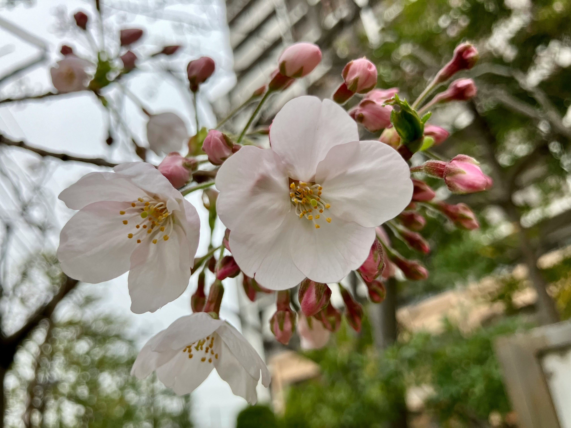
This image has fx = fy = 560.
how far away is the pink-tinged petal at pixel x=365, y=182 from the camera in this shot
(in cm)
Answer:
10.0 centimetres
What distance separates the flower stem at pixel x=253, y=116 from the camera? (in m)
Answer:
0.118 metres
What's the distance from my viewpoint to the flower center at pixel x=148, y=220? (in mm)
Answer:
117 millimetres
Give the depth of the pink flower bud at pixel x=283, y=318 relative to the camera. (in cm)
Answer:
12.4 centimetres
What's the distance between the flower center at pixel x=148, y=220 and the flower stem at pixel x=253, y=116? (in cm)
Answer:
3.1 centimetres
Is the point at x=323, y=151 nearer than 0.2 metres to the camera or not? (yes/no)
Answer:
yes
